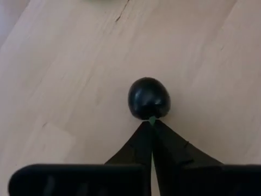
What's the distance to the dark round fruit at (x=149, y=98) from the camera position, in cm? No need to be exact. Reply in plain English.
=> Somewhere near 9 cm.
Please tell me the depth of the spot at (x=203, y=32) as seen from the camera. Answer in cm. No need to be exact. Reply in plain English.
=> The spot at (x=203, y=32) sits about 12 cm away.
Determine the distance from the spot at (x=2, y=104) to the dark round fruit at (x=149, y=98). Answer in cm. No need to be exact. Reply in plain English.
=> roughly 11 cm
